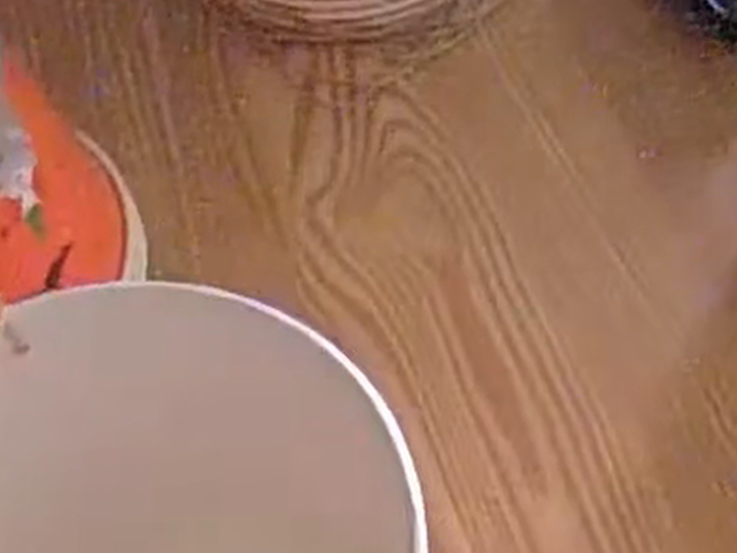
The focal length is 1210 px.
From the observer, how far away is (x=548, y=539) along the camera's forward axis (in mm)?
439

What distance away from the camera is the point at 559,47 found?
0.559 m

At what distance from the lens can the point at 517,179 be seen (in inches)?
20.71

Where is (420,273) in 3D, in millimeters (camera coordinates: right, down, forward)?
(22, -1, 505)

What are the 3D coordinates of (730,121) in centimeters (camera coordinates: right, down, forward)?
(16.1, -6.9, 52.3)

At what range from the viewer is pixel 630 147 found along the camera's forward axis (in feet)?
1.723

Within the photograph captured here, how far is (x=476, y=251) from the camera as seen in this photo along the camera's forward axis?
0.508 m

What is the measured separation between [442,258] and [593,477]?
11.4cm

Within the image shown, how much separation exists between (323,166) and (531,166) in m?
0.092

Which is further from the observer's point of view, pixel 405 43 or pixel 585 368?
pixel 405 43

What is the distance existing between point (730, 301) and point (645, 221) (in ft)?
0.174

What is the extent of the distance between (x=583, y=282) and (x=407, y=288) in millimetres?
73

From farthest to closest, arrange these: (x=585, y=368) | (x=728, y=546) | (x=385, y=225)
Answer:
(x=385, y=225) > (x=585, y=368) > (x=728, y=546)

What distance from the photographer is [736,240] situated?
49.0 centimetres

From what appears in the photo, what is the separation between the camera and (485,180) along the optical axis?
0.528 meters

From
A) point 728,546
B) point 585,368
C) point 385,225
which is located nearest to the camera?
point 728,546

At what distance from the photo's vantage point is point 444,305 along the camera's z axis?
0.495 m

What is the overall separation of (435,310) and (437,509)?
3.31 inches

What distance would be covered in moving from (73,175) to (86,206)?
1.5 centimetres

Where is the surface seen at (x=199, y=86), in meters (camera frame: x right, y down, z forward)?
(-0.077, -0.088, 0.568)

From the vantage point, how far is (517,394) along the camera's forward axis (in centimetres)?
47.1

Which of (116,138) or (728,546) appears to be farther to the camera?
(116,138)

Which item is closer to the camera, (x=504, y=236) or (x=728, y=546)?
(x=728, y=546)
